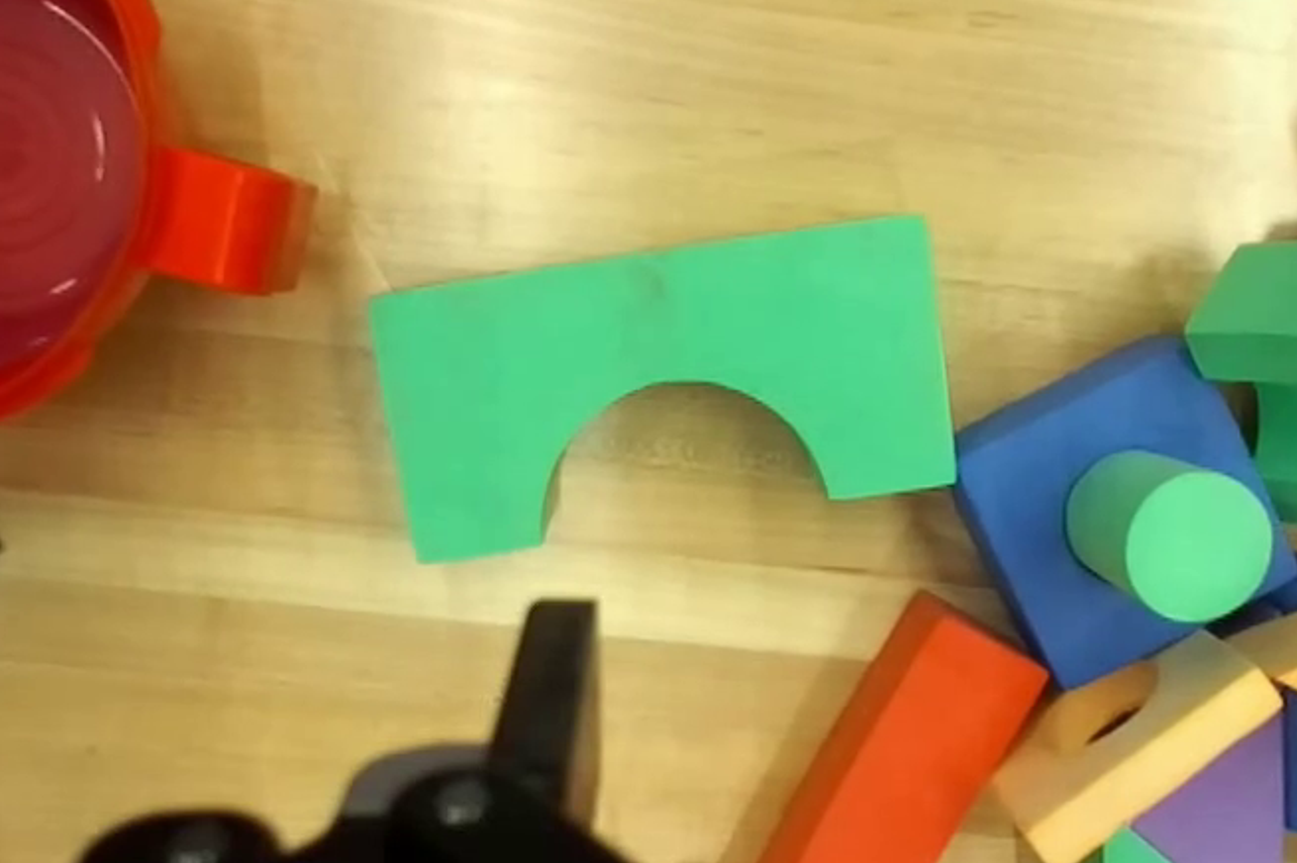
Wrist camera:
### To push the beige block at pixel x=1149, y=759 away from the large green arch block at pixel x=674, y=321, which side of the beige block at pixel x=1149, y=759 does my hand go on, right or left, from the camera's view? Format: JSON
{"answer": "left"}

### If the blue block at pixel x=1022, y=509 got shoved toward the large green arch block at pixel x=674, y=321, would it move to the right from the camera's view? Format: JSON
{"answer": "no"}

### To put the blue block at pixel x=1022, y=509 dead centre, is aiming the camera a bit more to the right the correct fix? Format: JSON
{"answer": "yes"}

